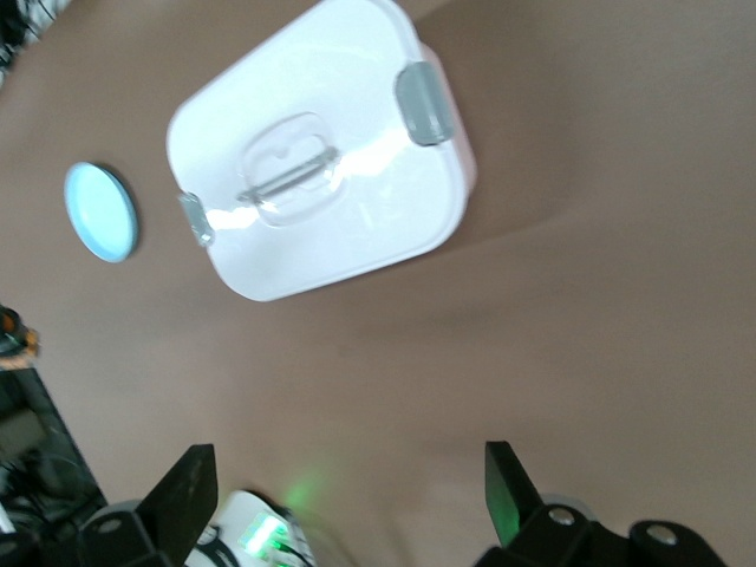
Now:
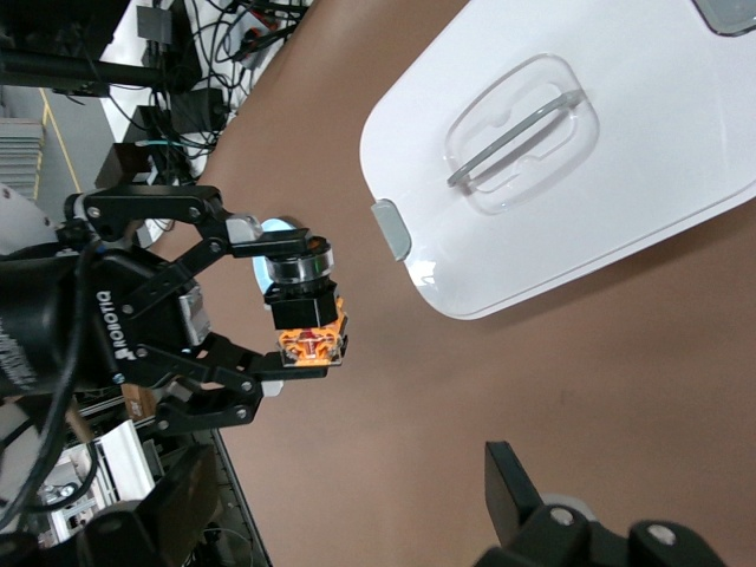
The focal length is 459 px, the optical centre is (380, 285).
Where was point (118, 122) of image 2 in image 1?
out of view
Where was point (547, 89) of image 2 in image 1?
[314, 141]
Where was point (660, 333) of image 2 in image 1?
[407, 311]
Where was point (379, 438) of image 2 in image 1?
[200, 377]
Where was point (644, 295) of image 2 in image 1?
[398, 283]
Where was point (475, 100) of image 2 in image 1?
[263, 131]
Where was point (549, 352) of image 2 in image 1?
[334, 317]
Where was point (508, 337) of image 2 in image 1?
[305, 302]
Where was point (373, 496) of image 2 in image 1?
[196, 424]
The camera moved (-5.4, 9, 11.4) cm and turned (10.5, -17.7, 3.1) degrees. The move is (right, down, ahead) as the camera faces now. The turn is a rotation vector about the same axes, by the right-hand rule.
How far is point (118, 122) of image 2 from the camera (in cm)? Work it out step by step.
In image 1: out of view, so can't triangulate
Depth by eye ≈ 130.9 cm
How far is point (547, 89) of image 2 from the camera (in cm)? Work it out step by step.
In image 1: (314, 141)
Lens distortion: small
With the camera's turn undone = (314, 141) rotated by (-10.5, 17.7, -3.1) degrees = (452, 230)
Disparity in y = 230 − 89 = 141 px
Pixels from centre = 230 − 285 = -55 px
Depth = (focal length × move down − pixels from centre × move ahead) ÷ disparity = (459 × 9 − (-55) × 11.4) ÷ 141 = (4131 − (-627)) ÷ 141 = 4758 ÷ 141 = 33.7 cm
